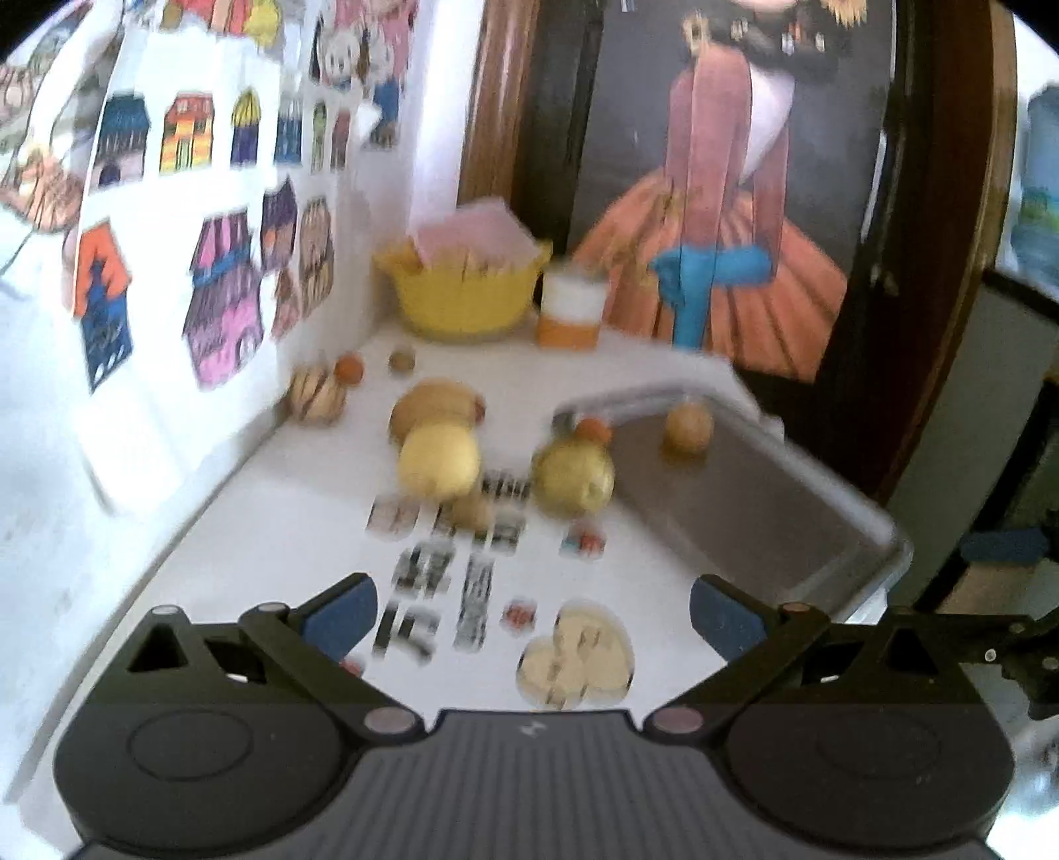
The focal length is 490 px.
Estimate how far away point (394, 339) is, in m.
0.567
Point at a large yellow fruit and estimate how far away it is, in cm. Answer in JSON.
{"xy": [439, 464], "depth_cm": 30.5}
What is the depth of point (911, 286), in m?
0.754
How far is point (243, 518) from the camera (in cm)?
28.2
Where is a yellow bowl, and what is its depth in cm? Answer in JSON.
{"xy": [447, 303], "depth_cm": 52.7}
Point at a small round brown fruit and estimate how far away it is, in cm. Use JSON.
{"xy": [689, 422], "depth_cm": 42.0}
